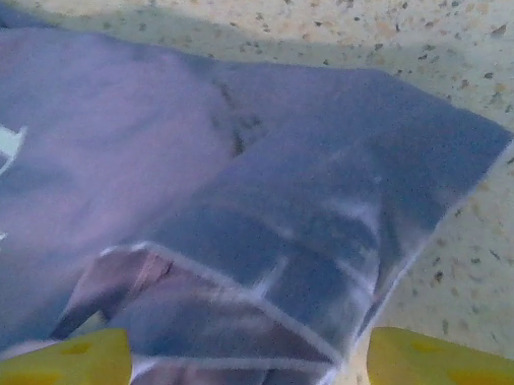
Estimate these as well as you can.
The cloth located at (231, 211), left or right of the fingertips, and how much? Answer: Relative to the jaws, the side-to-side position of the cloth is 0.4 cm to the left.
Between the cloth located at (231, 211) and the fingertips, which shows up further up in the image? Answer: The cloth located at (231, 211) is further up in the image.
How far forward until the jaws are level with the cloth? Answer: Ignoring sideways offset, the cloth is ahead of the fingertips along the approach axis by 1.2 cm.
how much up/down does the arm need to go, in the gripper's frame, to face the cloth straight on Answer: According to the wrist camera, the cloth sits relative to the claw's center line at 2.9 cm up.
